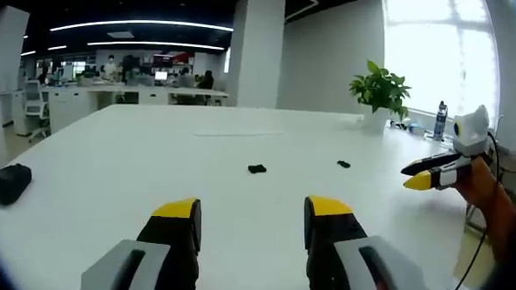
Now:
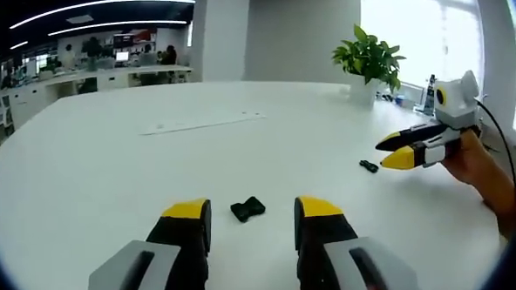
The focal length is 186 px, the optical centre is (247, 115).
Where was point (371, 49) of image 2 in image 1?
[380, 81]
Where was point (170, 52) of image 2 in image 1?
[207, 77]
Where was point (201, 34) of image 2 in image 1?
[238, 61]
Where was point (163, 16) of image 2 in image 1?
[201, 41]
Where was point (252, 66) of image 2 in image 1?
[285, 95]
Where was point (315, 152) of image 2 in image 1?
[308, 154]
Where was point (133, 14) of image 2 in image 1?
[173, 36]
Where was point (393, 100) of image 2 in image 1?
[407, 128]
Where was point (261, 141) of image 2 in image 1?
[274, 145]
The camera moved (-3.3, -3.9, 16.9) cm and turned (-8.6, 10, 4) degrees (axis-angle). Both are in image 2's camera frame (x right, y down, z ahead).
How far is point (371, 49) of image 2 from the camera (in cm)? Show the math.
Match in image 1: (380, 81)
Lens distortion: too large to triangulate
Depth ≈ 65.3 cm
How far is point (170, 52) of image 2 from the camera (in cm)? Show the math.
Match in image 1: (207, 77)
Lens distortion: too large to triangulate
Depth ≈ 360.0 cm
